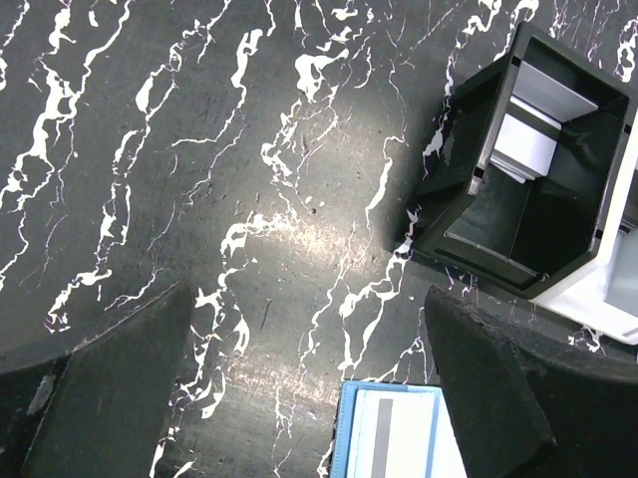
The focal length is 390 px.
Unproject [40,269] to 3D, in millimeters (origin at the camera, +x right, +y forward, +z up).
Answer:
(-188, 268, -19)

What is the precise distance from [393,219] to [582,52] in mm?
277

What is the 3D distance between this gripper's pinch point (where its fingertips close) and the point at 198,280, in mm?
167

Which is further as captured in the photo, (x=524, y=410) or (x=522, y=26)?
(x=522, y=26)

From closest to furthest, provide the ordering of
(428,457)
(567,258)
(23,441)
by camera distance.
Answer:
(23,441)
(567,258)
(428,457)

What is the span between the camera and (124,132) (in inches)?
11.21

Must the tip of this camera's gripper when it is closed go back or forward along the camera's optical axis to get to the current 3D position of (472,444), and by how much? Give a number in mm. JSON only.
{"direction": "back", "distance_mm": 45}

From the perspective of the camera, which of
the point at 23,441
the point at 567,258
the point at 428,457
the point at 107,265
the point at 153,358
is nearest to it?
the point at 23,441

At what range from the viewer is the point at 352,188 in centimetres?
32.6

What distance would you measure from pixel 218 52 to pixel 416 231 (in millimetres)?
217

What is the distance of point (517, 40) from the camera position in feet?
0.910

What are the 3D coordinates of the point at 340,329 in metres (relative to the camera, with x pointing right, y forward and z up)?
(0.023, 0.319, -0.071)

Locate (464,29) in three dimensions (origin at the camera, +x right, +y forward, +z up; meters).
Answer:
(0.142, 0.360, 0.198)

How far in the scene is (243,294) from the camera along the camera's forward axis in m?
0.301

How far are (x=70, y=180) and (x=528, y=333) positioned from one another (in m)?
0.295

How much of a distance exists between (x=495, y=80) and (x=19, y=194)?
354 millimetres

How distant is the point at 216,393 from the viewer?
293 millimetres

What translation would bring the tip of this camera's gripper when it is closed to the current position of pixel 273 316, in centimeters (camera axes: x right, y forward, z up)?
(-2.8, 15.6, -3.9)

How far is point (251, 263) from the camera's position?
303 mm

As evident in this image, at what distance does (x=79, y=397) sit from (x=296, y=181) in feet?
0.827

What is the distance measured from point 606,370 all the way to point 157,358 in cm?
10.9

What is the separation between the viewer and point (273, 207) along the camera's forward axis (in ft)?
1.015

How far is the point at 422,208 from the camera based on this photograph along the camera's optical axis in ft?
1.087

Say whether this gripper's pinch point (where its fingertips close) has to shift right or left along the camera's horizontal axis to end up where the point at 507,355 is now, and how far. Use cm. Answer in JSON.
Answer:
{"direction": "right", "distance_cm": 4.5}

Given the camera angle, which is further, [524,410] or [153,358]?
[153,358]

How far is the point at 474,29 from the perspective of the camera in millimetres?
363

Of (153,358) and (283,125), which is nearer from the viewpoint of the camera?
(153,358)
